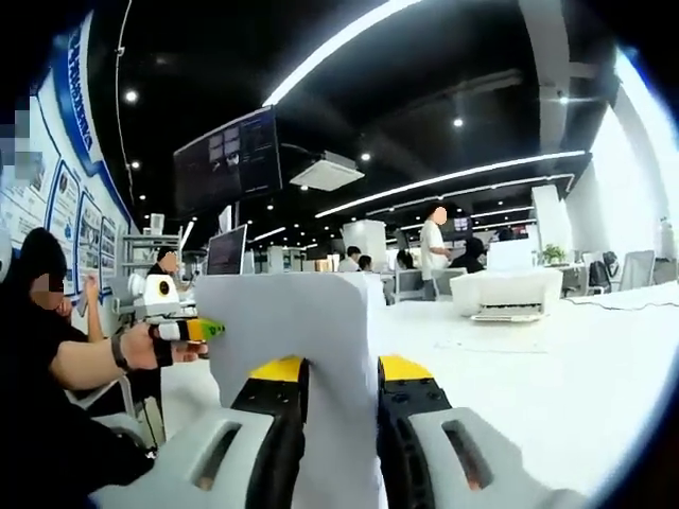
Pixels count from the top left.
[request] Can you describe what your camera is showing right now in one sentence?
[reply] A gripper with yellow-tipped jaws is holding something flat and white in a busy open office with a black ceiling, while a person dressed in black sits on the left and other people are in the background.
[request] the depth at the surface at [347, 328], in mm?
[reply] 112 mm
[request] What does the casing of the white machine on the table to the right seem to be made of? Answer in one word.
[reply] Plastic
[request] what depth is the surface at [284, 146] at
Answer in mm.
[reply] 2904 mm
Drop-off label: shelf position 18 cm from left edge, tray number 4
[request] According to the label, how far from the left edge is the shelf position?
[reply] 18 cm
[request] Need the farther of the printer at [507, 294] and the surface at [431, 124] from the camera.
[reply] the surface at [431, 124]
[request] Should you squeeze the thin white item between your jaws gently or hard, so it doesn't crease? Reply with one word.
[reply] Gently
